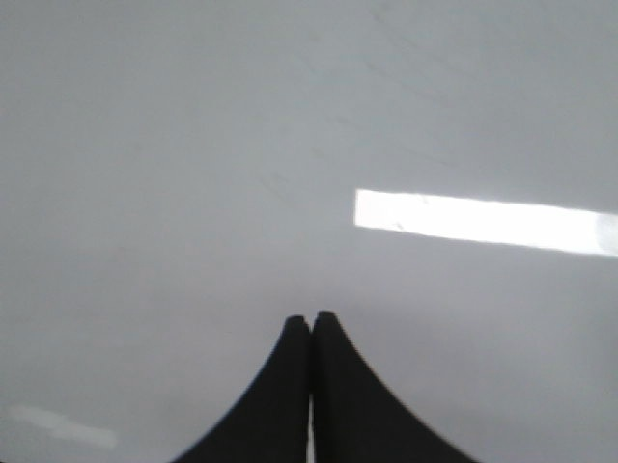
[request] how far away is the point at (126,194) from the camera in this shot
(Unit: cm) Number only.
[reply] 32.0
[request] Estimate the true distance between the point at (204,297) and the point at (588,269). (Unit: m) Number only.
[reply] 0.209
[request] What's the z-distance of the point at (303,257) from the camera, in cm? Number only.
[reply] 27.9
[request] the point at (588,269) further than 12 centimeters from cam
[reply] yes
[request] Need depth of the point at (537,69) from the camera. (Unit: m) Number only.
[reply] 0.295
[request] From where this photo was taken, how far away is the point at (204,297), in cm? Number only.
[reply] 27.9
